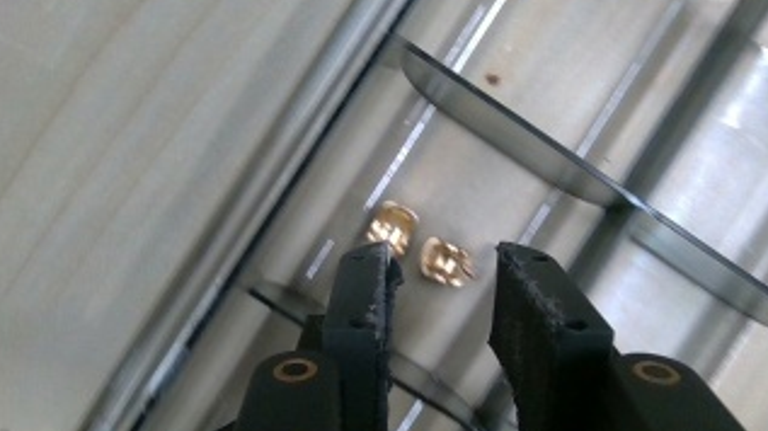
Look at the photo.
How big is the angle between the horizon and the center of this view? 88 deg.
